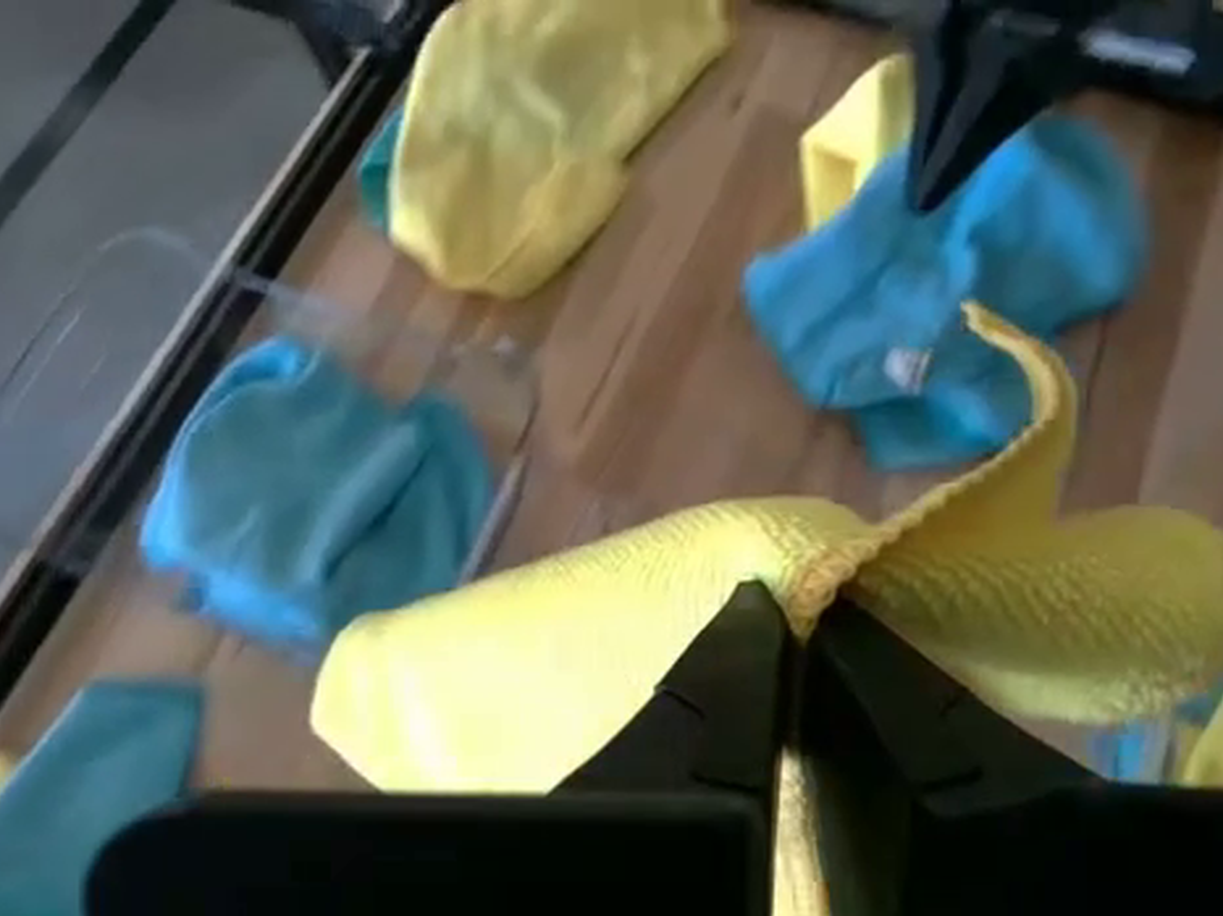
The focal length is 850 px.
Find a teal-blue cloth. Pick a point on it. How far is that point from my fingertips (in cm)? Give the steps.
Where the fingertips would meet: at (794, 628), depth ≈ 11.0 cm
Teal-blue cloth: at (1027, 248), depth ≈ 46.7 cm
Forward = object depth − fingertip depth = 46.7 − 11.0 = 35.7 cm
Right of the fingertips ≈ 16.2 cm
Down from the fingertips ≈ -14.7 cm
Distance = √(forward² + right² + down²) = √(35.7² + 16.2² + (-14.7)²) = 41.9 cm
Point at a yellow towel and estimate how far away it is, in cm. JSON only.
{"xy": [862, 129], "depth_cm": 48.0}
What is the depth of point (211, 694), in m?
0.46
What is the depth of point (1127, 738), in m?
0.41
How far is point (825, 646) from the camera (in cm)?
8.4
